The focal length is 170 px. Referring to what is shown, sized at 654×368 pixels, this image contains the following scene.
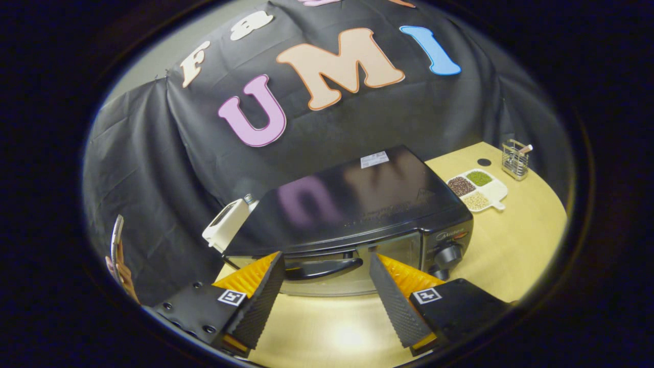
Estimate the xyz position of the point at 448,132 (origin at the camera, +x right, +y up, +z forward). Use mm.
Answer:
(467, 264, 505)

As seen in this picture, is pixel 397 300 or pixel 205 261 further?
pixel 205 261

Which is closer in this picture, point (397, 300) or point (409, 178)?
point (397, 300)

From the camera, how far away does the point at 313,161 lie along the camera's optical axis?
660 millimetres

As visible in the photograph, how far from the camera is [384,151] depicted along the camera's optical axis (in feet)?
0.987

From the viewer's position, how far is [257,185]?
29.63 inches

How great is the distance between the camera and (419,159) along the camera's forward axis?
0.730 ft

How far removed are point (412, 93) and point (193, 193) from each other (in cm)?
115.0

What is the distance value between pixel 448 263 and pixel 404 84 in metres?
0.608

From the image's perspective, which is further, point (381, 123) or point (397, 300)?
point (381, 123)

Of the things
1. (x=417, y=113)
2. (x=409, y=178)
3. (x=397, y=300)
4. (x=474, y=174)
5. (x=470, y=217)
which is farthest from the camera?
(x=417, y=113)

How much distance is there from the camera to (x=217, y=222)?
0.523 metres

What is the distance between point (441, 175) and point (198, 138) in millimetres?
1080

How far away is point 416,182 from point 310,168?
54.4cm

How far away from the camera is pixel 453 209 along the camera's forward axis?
0.120 meters

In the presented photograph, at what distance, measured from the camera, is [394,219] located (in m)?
0.144

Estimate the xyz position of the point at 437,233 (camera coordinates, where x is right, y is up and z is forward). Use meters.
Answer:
(0.089, -0.042, 0.116)

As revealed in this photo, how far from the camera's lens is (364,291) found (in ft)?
0.725

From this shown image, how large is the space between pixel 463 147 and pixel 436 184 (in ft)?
2.015

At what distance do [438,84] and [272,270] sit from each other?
2.427ft

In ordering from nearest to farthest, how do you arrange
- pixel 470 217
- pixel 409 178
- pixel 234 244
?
pixel 470 217 → pixel 409 178 → pixel 234 244

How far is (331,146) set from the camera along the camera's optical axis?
613mm

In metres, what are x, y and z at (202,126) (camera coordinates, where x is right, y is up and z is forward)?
(-0.635, 0.364, 0.585)
